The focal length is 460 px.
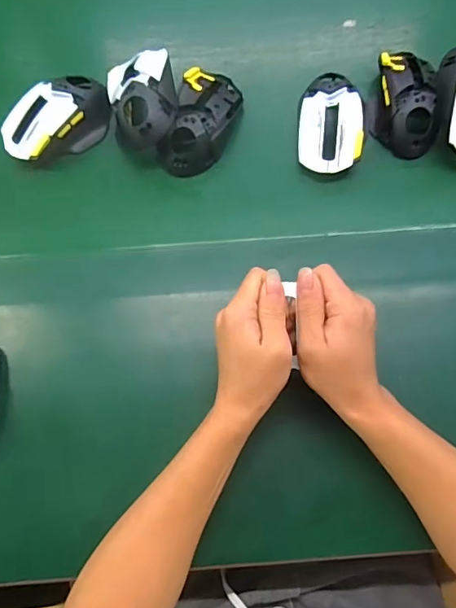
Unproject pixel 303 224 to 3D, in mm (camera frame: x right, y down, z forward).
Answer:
(78, -80, 486)

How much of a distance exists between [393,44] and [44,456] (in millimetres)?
569

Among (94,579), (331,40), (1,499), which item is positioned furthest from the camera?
(331,40)

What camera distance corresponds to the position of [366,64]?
53.5 centimetres

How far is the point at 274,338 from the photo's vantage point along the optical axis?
353 mm

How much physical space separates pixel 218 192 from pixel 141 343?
17.7 centimetres

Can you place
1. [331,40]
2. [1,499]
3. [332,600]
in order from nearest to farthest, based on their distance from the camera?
[1,499]
[332,600]
[331,40]

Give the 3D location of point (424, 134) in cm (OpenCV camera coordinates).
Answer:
(20.0, -16.9, 48.7)

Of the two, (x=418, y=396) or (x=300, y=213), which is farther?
(x=300, y=213)

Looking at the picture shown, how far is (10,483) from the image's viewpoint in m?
0.413

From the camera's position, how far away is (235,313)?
0.363 metres

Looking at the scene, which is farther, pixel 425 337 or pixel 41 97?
pixel 41 97

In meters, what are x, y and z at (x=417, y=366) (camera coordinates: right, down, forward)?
(0.179, 0.060, 0.429)

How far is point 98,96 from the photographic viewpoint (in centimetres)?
50.6

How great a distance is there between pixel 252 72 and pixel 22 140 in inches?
10.00

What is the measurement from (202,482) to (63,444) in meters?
0.147

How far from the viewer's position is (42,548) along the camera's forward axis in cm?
39.6

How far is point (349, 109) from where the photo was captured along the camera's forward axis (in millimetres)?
478

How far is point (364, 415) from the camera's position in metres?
0.360

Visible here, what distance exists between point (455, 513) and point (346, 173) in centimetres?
33.3

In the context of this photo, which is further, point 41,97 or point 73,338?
point 41,97

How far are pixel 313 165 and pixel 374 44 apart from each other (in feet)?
0.585

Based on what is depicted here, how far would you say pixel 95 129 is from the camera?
19.97 inches
